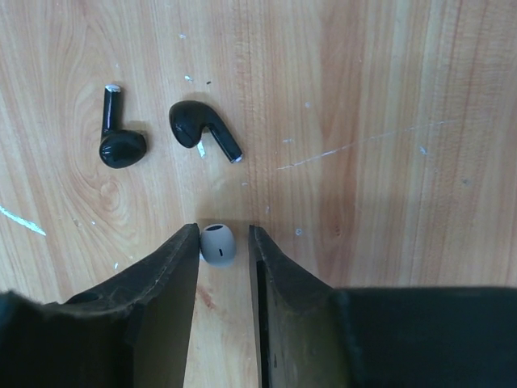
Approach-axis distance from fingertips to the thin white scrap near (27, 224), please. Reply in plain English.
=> Looking down the gripper's axis, the fingertips are behind the thin white scrap near (27, 224) by 1.7 centimeters.
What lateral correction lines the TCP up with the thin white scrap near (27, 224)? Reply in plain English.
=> The lateral shift required before the jaws line up with the thin white scrap near (27, 224) is 10.0 centimeters left.
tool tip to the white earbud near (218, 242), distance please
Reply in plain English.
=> The distance separating the white earbud near (218, 242) from the fingertips is 0.5 centimeters.
